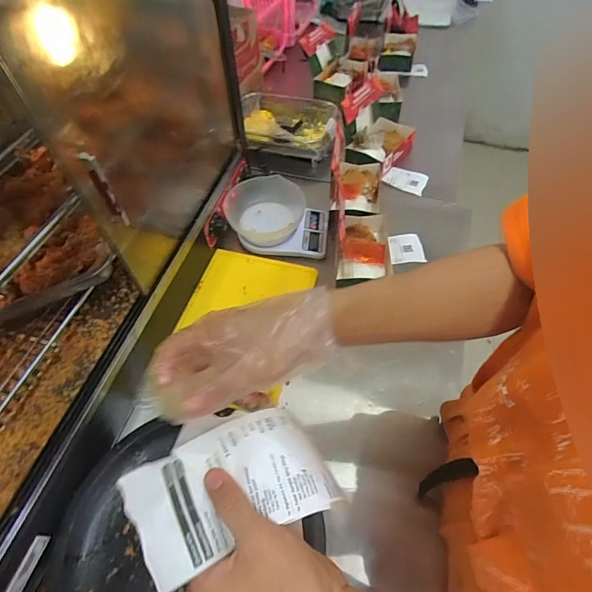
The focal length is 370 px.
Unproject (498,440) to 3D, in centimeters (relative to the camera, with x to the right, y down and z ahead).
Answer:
(17.9, 12.7, 32.9)

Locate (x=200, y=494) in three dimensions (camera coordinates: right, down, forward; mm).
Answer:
(-68, 140, 263)

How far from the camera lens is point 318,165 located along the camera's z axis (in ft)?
3.224

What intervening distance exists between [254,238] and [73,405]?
44.4 centimetres

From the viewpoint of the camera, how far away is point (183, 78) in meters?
0.785

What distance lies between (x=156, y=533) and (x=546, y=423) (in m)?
0.287

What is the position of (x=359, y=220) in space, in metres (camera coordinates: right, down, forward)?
(0.139, -0.165, 0.811)

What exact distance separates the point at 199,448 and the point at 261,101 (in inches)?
41.30

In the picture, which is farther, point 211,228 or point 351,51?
point 351,51

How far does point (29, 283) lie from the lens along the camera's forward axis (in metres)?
0.534

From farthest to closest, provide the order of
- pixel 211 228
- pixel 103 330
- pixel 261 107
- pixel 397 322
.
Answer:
pixel 261 107
pixel 211 228
pixel 103 330
pixel 397 322

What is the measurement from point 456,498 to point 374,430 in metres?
0.295

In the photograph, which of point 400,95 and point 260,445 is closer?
point 260,445

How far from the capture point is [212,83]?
2.723 ft

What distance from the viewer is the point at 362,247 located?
2.540 ft

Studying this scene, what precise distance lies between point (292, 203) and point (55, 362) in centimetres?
56.5

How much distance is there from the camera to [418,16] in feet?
4.543

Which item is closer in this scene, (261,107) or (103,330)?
(103,330)

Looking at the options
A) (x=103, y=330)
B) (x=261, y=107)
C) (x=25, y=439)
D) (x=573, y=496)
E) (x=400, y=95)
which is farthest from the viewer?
(x=400, y=95)

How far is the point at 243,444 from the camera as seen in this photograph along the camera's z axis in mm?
273

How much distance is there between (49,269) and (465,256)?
54.7cm

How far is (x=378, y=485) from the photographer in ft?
2.406

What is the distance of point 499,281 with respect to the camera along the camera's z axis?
1.138 feet
